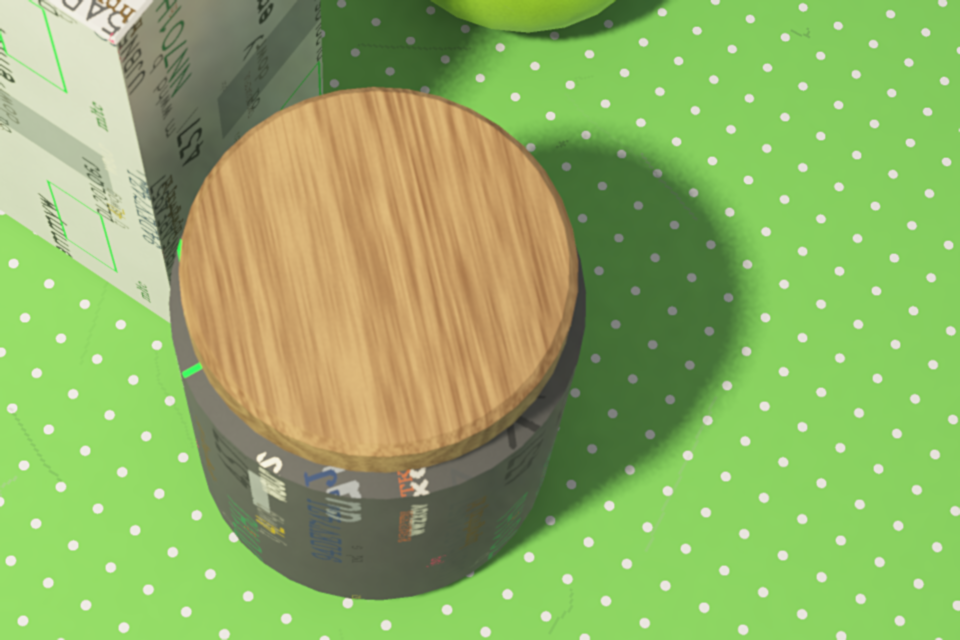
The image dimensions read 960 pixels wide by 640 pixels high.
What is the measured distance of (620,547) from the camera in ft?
1.75

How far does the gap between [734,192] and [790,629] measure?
119 millimetres

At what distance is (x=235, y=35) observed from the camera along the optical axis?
0.46 metres

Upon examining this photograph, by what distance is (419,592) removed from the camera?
51.7cm

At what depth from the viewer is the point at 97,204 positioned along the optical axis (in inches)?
19.59

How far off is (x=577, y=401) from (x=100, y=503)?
123mm

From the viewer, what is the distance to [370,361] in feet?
1.39

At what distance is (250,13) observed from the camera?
0.46m

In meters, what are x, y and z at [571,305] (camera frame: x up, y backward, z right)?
(0.003, -0.432, 0.019)

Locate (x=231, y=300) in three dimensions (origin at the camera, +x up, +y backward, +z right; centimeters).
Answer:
(0.4, -42.7, -5.0)

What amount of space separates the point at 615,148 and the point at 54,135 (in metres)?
0.16

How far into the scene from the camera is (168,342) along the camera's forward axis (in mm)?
545

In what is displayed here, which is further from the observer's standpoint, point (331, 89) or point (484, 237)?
point (331, 89)

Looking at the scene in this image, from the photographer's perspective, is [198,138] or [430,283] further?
[198,138]

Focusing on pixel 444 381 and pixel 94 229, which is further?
pixel 94 229

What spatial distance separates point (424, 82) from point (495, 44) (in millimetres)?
23

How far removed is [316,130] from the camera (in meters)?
0.44

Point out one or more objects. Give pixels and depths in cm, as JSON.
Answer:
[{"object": "jar", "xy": [376, 338], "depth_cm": 42.6}]
